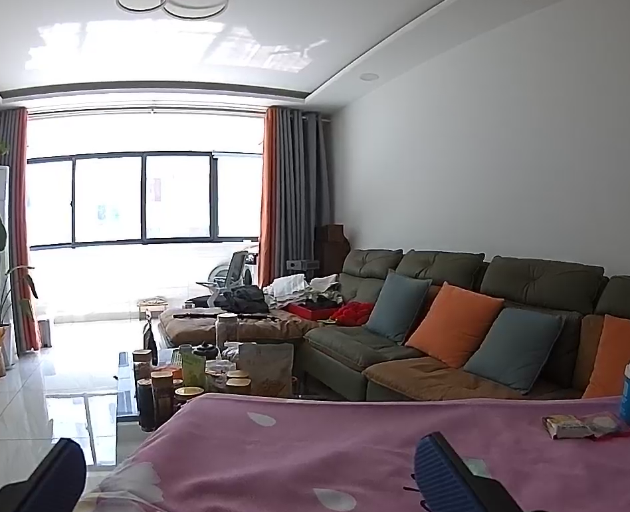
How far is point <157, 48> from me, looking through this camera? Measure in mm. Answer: Estimated at 2394 mm.
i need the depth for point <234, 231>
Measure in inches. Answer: I'd estimate 187.7 in.
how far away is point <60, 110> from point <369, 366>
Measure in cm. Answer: Roughly 340.4 cm.
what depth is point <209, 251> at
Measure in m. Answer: Roughly 4.633 m.
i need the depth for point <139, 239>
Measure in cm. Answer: 435.5 cm from the camera.
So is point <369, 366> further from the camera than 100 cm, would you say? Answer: yes
